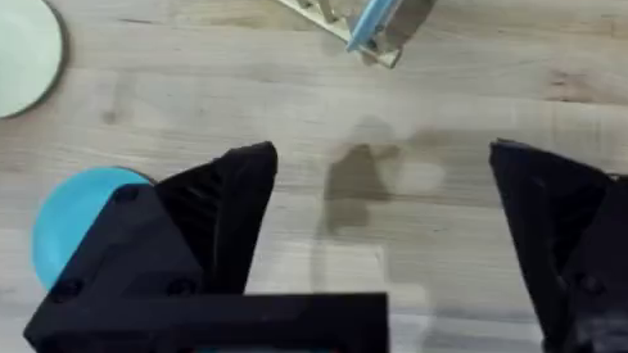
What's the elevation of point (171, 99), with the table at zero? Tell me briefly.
It's 0.0 in up.
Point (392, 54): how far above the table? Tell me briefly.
It's 0.6 in up.
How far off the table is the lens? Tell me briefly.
The camera is at 15.3 in.
